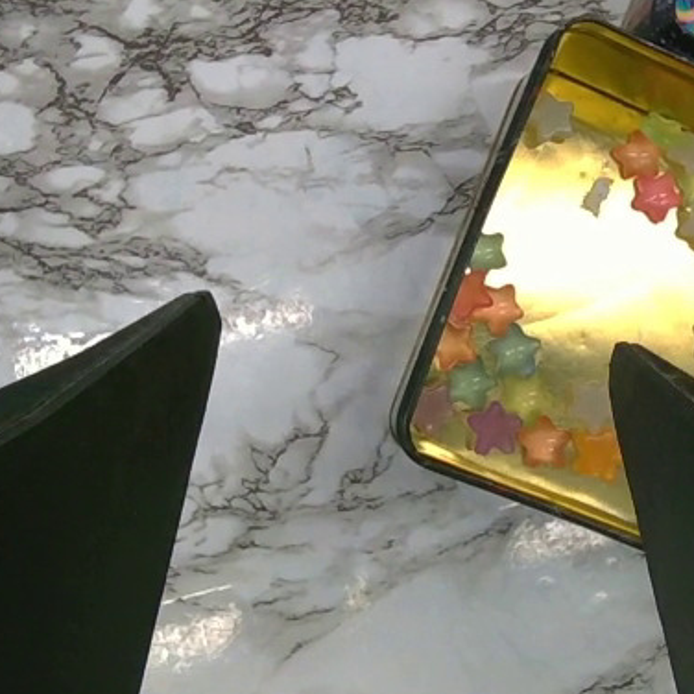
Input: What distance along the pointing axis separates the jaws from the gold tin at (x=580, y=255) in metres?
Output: 0.117 metres.
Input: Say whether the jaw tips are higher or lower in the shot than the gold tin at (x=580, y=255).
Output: Lower.
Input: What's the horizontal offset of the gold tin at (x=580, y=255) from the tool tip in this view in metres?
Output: 0.066 metres right.
